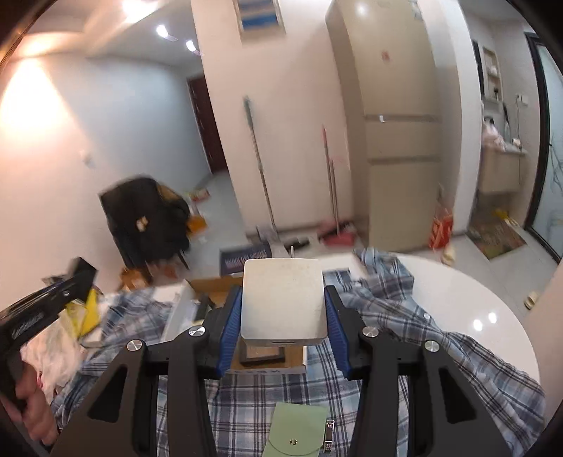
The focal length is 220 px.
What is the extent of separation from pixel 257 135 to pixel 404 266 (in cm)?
140.7

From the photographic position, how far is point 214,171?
4.231 meters

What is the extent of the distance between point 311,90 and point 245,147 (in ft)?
2.125

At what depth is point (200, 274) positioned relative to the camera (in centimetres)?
164.9

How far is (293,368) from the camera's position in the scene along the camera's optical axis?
0.248 m

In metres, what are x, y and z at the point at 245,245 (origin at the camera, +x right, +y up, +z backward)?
(-0.312, -0.095, -1.884)

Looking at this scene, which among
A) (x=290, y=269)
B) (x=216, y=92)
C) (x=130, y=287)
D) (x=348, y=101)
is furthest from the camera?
(x=130, y=287)

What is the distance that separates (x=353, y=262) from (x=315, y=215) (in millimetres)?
1382

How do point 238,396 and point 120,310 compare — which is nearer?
point 238,396

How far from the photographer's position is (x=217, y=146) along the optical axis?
3941 mm

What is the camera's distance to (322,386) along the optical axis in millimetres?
243

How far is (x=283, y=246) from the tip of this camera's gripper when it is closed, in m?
1.646

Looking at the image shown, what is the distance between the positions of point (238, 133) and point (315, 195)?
77.5 cm

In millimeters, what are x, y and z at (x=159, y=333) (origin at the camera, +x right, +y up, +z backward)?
(-241, -196, -349)

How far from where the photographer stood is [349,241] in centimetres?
158.7

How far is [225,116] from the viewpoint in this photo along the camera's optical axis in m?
1.388

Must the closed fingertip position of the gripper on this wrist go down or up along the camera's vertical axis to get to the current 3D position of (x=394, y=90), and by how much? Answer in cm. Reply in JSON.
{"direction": "up", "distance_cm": 79.2}

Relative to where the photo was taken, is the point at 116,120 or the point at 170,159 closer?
the point at 116,120

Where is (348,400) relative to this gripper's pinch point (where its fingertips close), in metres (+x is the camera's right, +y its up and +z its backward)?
(0.090, -0.185, -0.086)

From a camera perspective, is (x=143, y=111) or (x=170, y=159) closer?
(x=143, y=111)

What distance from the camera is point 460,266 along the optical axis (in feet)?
3.765

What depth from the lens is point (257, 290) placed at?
0.370 feet

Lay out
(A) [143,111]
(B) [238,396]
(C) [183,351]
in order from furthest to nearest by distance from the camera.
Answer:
(A) [143,111]
(B) [238,396]
(C) [183,351]

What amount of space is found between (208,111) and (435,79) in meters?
3.920

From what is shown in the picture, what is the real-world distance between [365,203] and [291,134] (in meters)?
0.719

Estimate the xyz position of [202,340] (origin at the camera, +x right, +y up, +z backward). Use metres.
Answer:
(-0.029, -0.039, -0.070)

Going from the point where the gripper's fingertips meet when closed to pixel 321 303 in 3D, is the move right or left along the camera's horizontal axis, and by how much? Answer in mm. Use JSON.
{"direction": "right", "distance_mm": 20}
